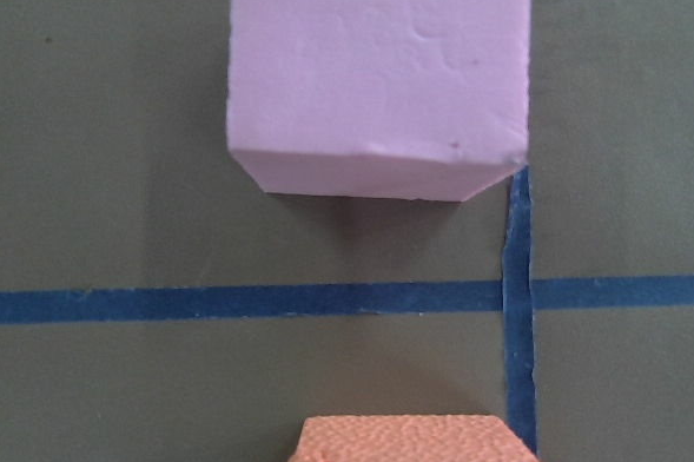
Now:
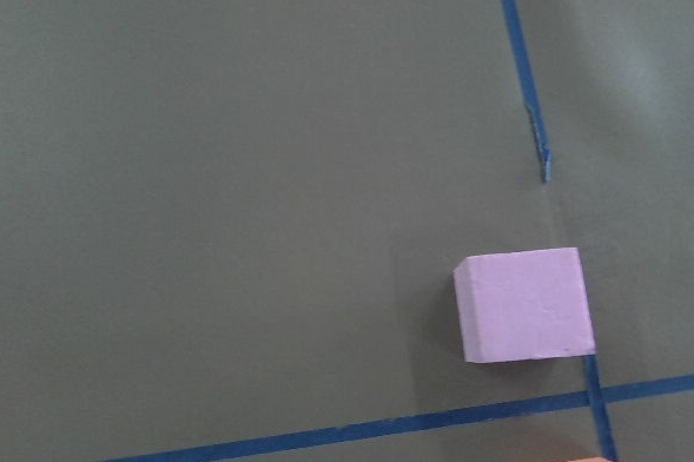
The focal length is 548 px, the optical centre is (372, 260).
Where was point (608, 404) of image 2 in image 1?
[538, 312]
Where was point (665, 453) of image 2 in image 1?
[630, 418]
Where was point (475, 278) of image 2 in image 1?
out of view
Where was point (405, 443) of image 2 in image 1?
[107, 343]
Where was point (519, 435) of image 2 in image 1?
[349, 352]
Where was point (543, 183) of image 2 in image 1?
out of view
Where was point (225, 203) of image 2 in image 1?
out of view
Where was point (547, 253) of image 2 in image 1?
out of view
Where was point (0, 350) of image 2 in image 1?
out of view
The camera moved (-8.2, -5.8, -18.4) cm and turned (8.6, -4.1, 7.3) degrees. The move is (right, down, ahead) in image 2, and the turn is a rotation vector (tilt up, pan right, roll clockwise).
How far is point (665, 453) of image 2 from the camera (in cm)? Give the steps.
Match in image 1: (630, 418)
Lens distortion: small
Without the rotation = (630, 418) rotated by (-8.6, 4.1, -7.3) degrees = (721, 479)
Parallax in x = 721 - 665 = 56 px
Pixels from centre = 721 - 372 = 349 px
Depth = (focal length * move right - pixels from centre * move ahead) / parallax = (548 * (-8.2) - 349 * (-18.4)) / 56 = (-4493.6 - (-6421.6)) / 56 = 1928 / 56 = 34.4 cm
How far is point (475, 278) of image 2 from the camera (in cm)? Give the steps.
Match in image 1: out of view, so can't triangulate
Depth by eye ~ 30.5 cm
